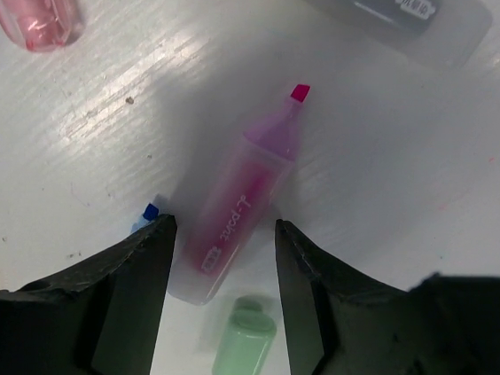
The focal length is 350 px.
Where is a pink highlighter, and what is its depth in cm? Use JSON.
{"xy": [263, 160], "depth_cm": 12.9}
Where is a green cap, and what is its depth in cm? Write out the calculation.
Pixel: (249, 334)
Endpoints: (222, 337), (266, 354)
Apparent size = sqrt((266 - 222)^2 + (354 - 337)^2) = 47 px
Real size ≈ 2.2 cm
Depth = focal length * real size / apparent size = 350 * 2.2 / 47 = 16.4 cm
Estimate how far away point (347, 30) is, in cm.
12.0
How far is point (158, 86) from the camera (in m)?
0.127
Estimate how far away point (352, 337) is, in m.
0.054
